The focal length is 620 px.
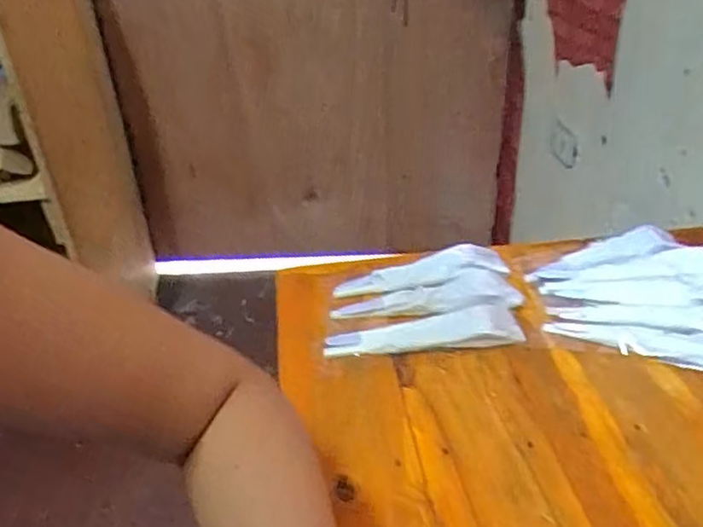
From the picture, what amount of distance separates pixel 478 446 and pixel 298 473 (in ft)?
0.548

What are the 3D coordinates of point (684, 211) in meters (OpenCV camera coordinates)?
(0.495, -0.077, 0.924)

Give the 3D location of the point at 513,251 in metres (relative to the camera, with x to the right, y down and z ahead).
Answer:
(0.154, -0.011, 0.591)

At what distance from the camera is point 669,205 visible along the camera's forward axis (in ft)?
3.049

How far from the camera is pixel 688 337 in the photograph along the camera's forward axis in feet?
1.499

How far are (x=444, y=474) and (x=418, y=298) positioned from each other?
16.4 centimetres

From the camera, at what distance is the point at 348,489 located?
377mm

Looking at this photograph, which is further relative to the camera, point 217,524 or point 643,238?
point 643,238

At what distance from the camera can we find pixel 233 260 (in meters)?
1.824

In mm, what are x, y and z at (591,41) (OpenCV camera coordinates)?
(447, -414, 1158)

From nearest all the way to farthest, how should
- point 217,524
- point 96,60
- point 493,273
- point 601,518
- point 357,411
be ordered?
1. point 217,524
2. point 601,518
3. point 357,411
4. point 493,273
5. point 96,60

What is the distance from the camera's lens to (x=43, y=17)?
1.309 metres

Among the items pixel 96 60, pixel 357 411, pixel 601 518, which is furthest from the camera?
pixel 96 60

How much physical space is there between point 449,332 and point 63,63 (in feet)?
3.999

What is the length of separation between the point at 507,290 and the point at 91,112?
1.145 meters

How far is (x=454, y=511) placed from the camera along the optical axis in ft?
1.198

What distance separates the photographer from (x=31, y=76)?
134.5cm

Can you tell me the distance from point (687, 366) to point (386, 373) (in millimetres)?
216

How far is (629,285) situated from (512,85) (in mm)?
1023

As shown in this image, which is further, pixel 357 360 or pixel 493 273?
pixel 493 273

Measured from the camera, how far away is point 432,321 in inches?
19.24

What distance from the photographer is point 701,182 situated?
86.2 centimetres

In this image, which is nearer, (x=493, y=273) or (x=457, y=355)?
(x=457, y=355)
